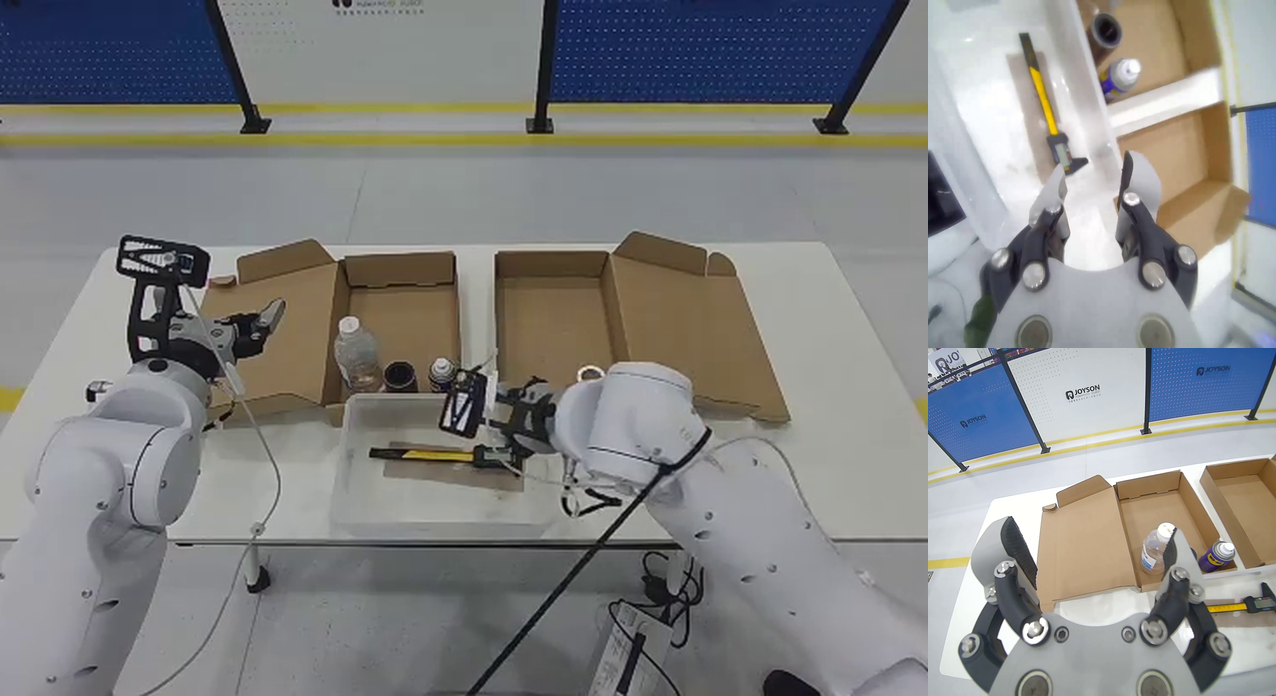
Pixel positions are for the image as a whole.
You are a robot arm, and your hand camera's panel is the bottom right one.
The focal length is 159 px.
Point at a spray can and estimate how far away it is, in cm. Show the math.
Pixel: (1216, 557)
Opposite edges: (1209, 548), (1225, 565)
Size in the image = √((1225 − 1209)² + (565 − 548)²) = 23 px
Real size ≈ 4.6 cm
Depth = focal length × real size / size in the image = 159 × 4.6 / 23 = 31.8 cm
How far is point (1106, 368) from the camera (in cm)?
160.3
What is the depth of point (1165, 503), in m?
0.508
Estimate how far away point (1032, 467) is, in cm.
215.9
